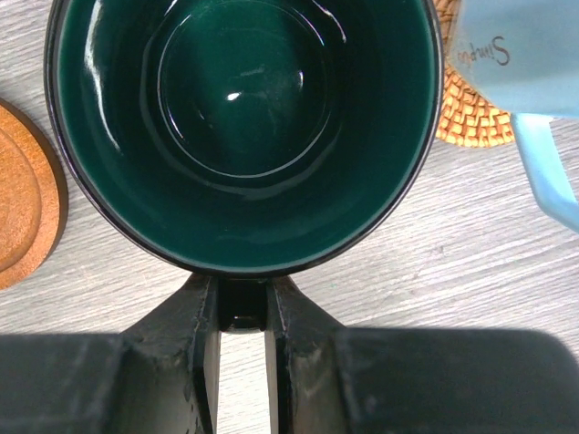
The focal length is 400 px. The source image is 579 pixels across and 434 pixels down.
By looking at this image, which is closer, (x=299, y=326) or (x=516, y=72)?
(x=299, y=326)

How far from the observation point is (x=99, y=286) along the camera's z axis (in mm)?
213

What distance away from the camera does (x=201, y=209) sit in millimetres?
124

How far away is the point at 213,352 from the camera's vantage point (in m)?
0.102

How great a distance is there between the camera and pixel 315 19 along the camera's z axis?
132 mm

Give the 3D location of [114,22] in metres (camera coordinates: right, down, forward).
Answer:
(-0.049, -0.054, 0.105)

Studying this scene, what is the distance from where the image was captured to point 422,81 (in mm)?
104

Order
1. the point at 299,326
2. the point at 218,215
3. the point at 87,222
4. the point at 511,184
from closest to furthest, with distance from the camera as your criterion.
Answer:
the point at 299,326
the point at 218,215
the point at 87,222
the point at 511,184

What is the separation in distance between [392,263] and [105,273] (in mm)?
162

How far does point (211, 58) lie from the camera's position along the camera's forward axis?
0.136 m

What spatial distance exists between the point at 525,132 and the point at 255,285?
0.128 m

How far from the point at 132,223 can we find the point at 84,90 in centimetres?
3.7

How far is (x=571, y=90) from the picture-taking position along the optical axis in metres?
0.123

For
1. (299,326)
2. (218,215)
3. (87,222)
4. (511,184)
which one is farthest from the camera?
(511,184)

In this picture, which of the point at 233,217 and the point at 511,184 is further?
the point at 511,184

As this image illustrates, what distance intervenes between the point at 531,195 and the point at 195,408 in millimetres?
221

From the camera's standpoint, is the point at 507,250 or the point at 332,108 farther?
the point at 507,250

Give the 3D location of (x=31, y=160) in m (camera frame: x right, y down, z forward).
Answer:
(-0.127, -0.028, 0.182)

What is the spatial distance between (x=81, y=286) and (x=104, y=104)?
5.63 inches

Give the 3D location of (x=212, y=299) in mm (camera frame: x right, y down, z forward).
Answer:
(-20, 22, 103)

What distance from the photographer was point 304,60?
139mm

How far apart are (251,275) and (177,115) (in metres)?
0.069

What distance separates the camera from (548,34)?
0.119m
